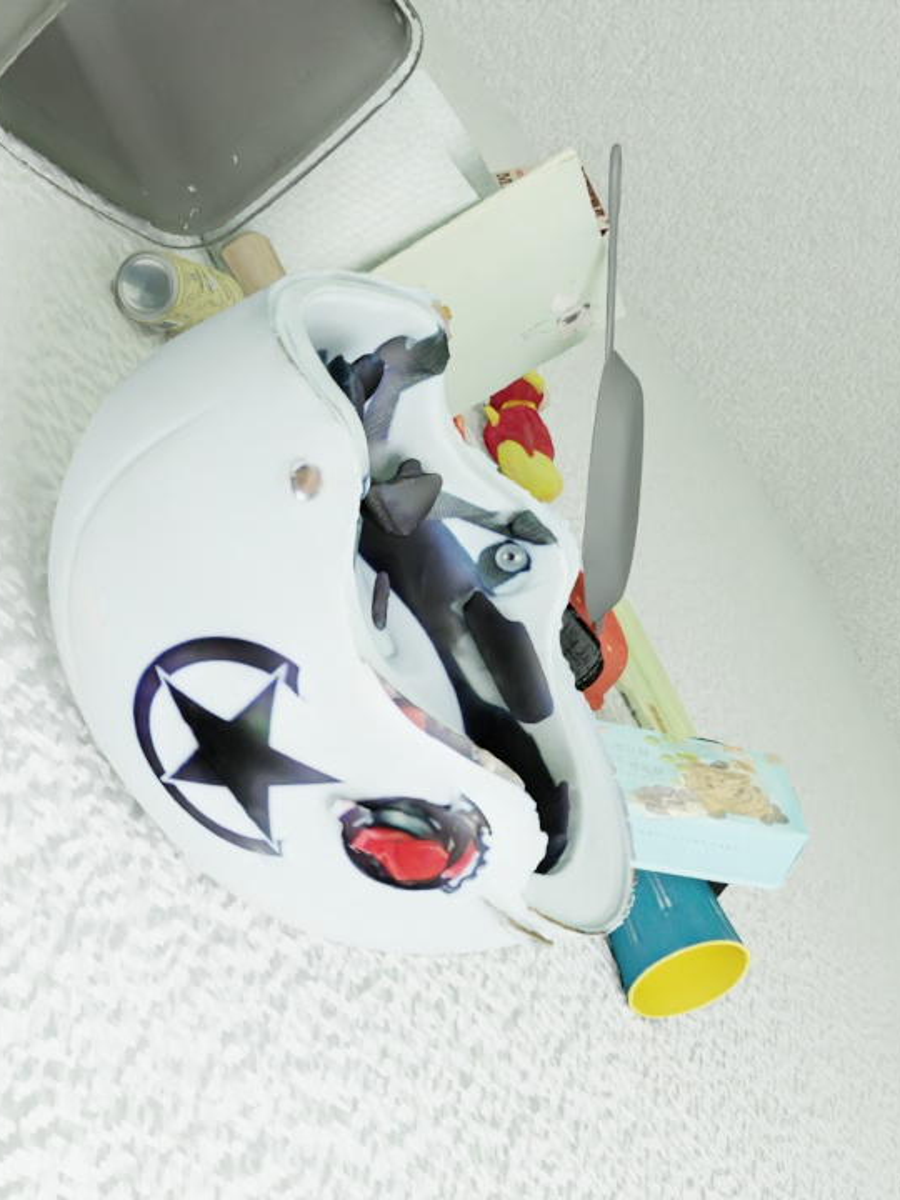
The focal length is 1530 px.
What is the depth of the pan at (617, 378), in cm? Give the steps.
Edge pixels: (621, 145), (590, 623)
Physical span ≈ 33.4 cm
Span in the image = √((621 − 590)² + (623 − 145)²) = 479 px
Depth = focal length × physical span ÷ span in the image = 1530 × 33.4 ÷ 479 = 106.7 cm
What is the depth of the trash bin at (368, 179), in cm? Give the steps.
Edge pixels: (285, 270), (456, 112)
Physical span ≈ 14.8 cm
Span in the image = √((456 − 285)² + (270 − 112)²) = 233 px
Depth = focal length × physical span ÷ span in the image = 1530 × 14.8 ÷ 233 = 97.2 cm
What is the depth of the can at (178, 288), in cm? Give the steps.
Edge pixels: (123, 260), (239, 301)
Physical span ≈ 6.5 cm
Span in the image = √((239 − 123)² + (301 − 260)²) = 123 px
Depth = focal length × physical span ÷ span in the image = 1530 × 6.5 ÷ 123 = 80.9 cm
